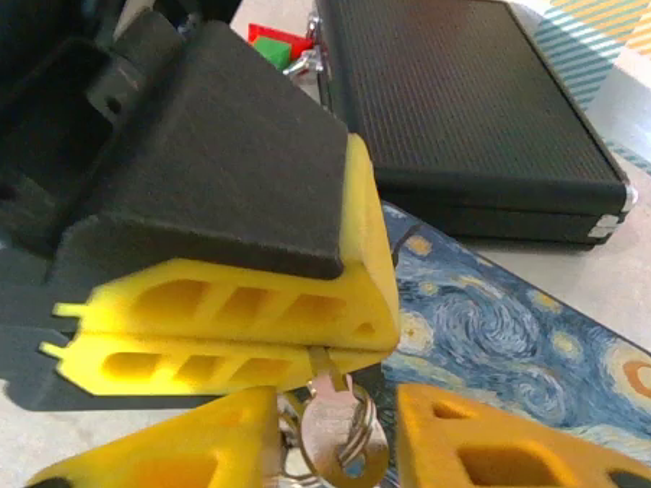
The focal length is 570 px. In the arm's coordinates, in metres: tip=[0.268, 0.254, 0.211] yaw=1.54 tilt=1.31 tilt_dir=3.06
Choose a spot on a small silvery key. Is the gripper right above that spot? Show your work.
Small silvery key: at (344, 433)
Going straight down, the gripper lands at: (330, 435)
Offset right in the picture ≈ 0.002 m
Offset up in the picture ≈ 0.001 m
Picture right, in the arm's axes = (cos(yaw), sin(yaw)) = (cos(1.54), sin(1.54)) = (0.031, 1.000)
Picture up, in the arm's axes = (-sin(yaw), cos(yaw)) = (-1.000, 0.031)
Move = offset right × picture right + offset up × picture up = 0.002 × (0.031, 1.000) + 0.001 × (-1.000, 0.031) = (-0.001, 0.002) m
New position = tip + move = (0.268, 0.254) + (-0.001, 0.002) = (0.267, 0.256) m
Length of the move = √((-0.001)² + 0.002²) = 0.002 m
Lined up (within 0.02 m)? 0.002 < 0.02, so yes
